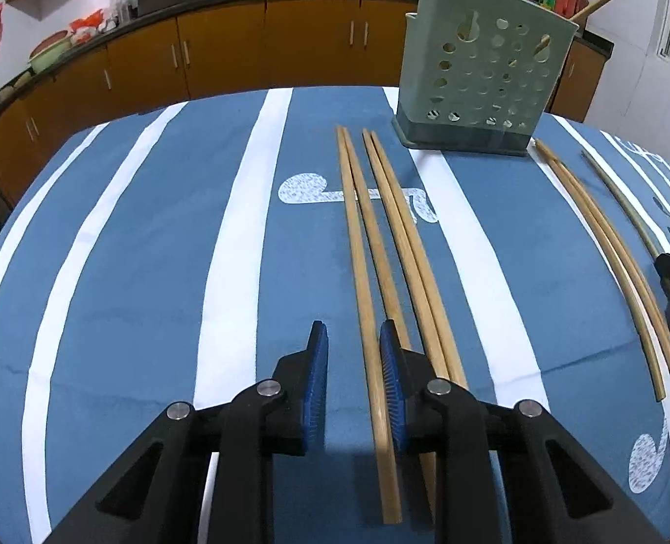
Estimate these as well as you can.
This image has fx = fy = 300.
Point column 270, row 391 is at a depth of 77mm.
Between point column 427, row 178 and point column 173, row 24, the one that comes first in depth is point column 427, row 178.
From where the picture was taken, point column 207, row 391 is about 117mm away.
